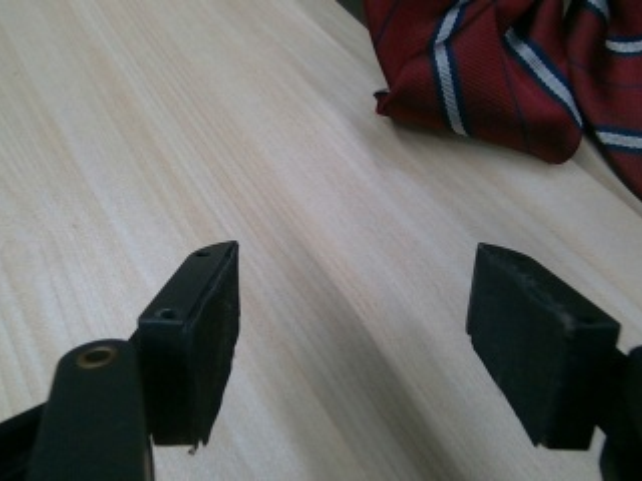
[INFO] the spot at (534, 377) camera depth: 0.076 m
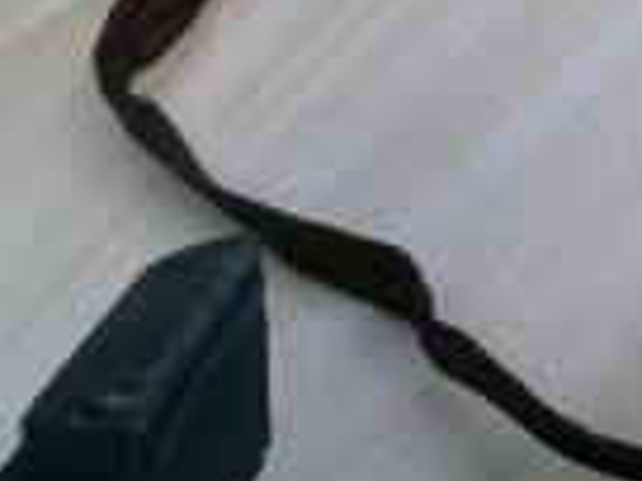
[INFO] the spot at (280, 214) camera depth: 0.156 m
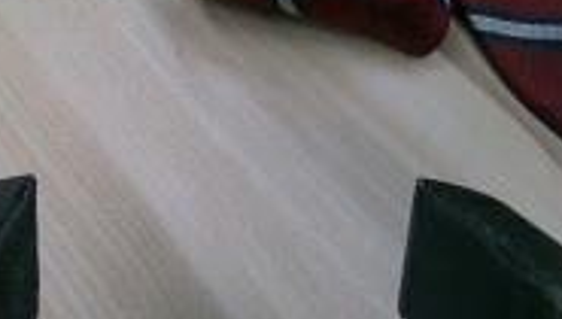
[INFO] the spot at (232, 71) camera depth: 0.167 m
